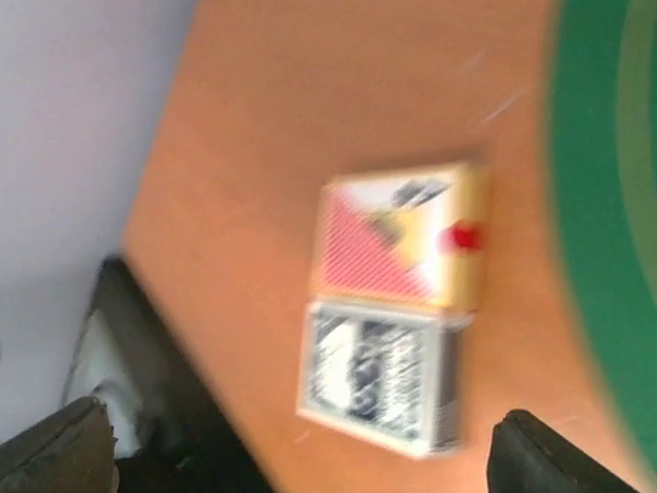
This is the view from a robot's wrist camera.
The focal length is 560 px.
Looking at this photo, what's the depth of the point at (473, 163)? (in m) Its depth is about 0.271 metres.
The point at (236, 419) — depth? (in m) Roughly 0.398 metres.
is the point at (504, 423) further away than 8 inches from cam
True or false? false
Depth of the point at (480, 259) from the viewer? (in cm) 26.2 centimetres, roughly.
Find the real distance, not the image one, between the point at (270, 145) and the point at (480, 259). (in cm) Somewhere around 19.5 centimetres.
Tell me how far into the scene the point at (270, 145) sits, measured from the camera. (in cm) It's roughly 40.1 centimetres from the lens.
